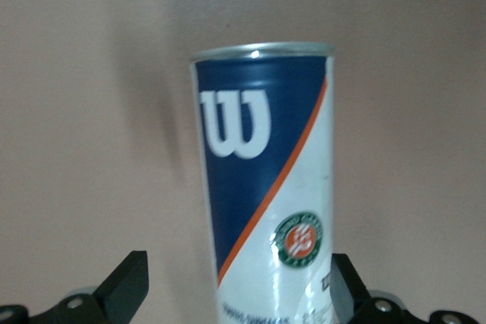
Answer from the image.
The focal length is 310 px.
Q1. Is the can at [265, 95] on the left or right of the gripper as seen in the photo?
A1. Right

